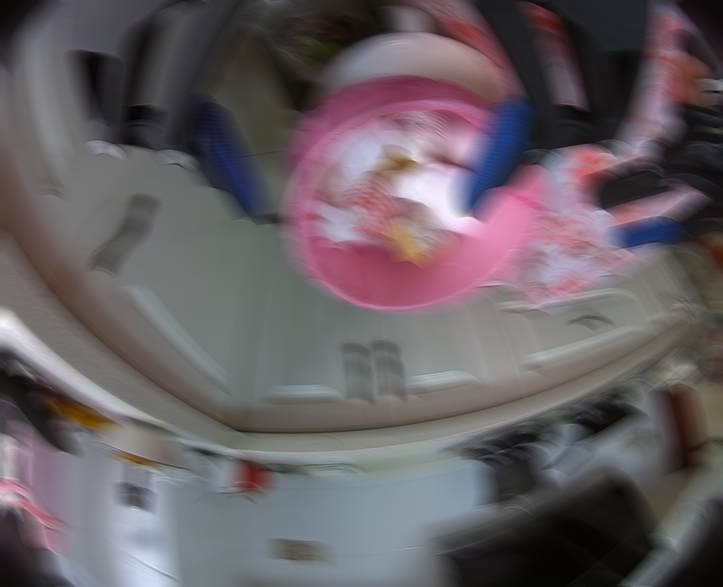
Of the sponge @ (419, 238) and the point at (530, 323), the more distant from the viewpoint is the point at (530, 323).
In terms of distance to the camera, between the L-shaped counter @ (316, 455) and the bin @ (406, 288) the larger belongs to the L-shaped counter.
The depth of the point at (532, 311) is 65.8 centimeters.
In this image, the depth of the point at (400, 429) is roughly 46.6 centimeters.
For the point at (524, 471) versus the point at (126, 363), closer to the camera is the point at (126, 363).
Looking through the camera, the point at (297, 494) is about 83.0 centimeters away.
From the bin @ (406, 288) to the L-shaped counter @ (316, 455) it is 35.5 centimeters.
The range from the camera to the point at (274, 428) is 48.7 centimeters.
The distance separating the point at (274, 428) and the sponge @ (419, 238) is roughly 44.6 centimeters.
